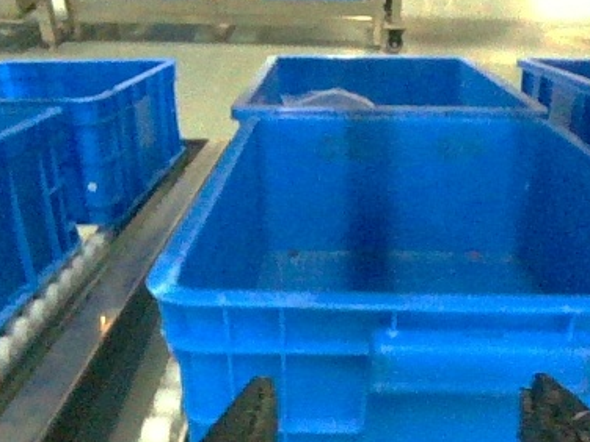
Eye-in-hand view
Q1. Say which is nearer to the lens: point column 372, row 181 or point column 206, row 221.
A1. Point column 206, row 221 is closer to the camera.

Q2. please estimate depth for point column 441, row 351
Use m.
A2. About 0.277 metres from the camera.

Q3. Tell me which of point column 496, row 273 and point column 44, row 362 is more distant from the lens.
A3. Point column 496, row 273 is farther.

